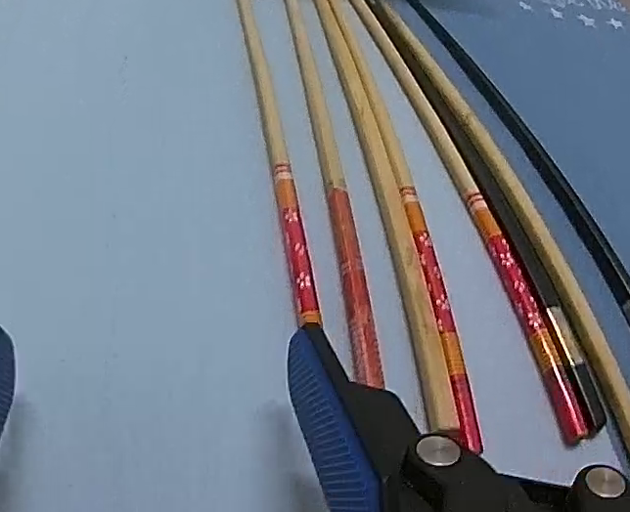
<question>What depth does the camera see the spot at (319, 16) at? Use centimeters. Return JSON.</question>
<answer>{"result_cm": 26.2}</answer>
<question>Find the distance between the spot at (48, 473) and the camera. Use centimeters. Return JSON.</question>
<answer>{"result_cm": 11.9}</answer>
<question>How far from the spot at (319, 16) is the spot at (298, 149)? Use centimeters. Return JSON.</question>
<answer>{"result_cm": 9.4}</answer>
<question>Where along the depth axis is the spot at (298, 149), counting from the camera? Use centimeters. Return JSON.</question>
<answer>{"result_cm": 20.3}</answer>
